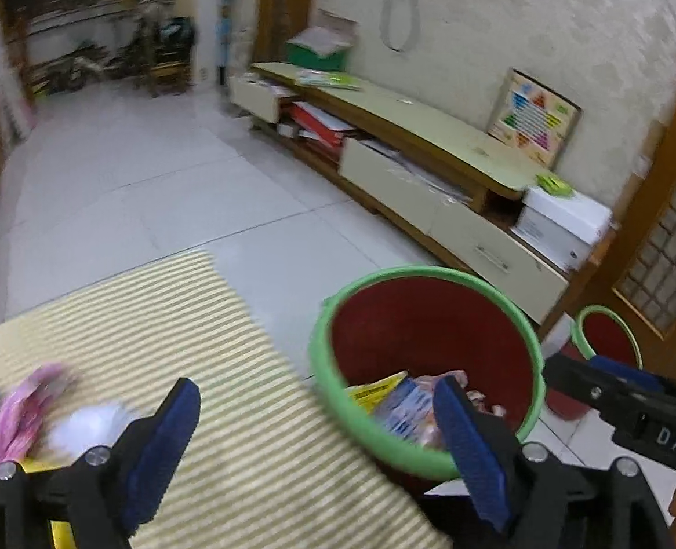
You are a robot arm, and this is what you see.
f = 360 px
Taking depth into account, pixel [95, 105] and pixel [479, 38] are 288.4 cm apart.
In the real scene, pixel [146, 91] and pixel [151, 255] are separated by 244.7 cm, point to point.
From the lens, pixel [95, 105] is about 224.6 cm away.
